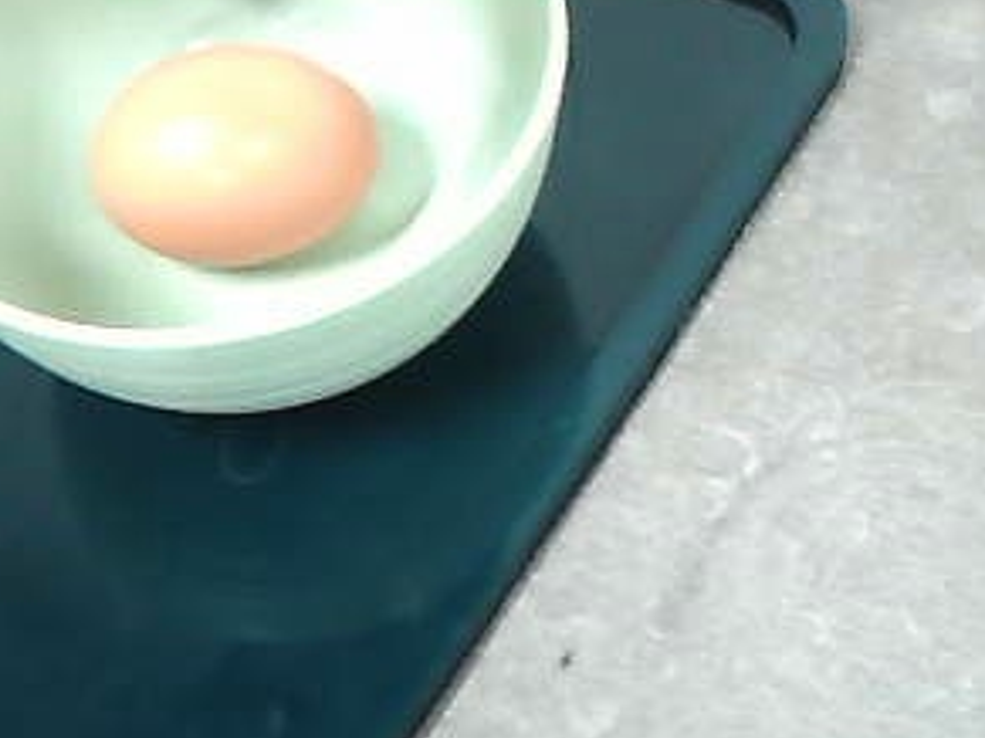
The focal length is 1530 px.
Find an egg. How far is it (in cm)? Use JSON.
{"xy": [235, 160], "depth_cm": 30.2}
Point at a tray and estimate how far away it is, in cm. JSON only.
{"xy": [126, 644], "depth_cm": 29.9}
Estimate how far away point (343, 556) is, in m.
0.305
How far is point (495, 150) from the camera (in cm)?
31.1
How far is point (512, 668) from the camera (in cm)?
29.6
